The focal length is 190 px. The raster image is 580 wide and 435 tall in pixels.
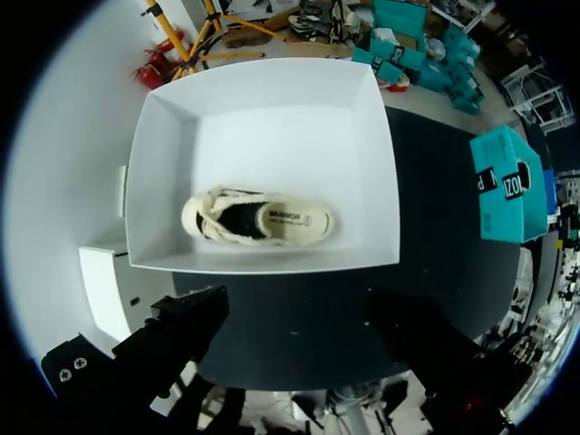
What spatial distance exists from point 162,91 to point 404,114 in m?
0.507

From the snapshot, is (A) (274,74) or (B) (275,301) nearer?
(A) (274,74)

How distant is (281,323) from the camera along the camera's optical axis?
1.138 feet

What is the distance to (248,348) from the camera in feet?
1.141

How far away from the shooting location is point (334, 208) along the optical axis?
0.342 metres

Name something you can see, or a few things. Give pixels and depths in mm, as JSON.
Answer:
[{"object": "pale shoe", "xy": [257, 219], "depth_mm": 267}]

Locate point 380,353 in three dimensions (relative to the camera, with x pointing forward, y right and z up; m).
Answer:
(0.349, 0.203, -0.315)

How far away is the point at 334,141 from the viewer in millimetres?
340

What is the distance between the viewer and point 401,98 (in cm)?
109.4

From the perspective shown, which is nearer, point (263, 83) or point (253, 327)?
point (263, 83)

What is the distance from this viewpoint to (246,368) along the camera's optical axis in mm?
349

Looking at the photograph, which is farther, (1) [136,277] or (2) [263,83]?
(1) [136,277]

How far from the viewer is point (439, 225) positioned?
0.348m

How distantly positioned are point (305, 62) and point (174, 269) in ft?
1.135

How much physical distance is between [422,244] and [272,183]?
1.109 feet

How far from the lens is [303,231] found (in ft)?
1.036

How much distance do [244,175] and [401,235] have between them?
1.087 ft

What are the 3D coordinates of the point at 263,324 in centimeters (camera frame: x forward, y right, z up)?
(34.7, -6.6, -20.7)
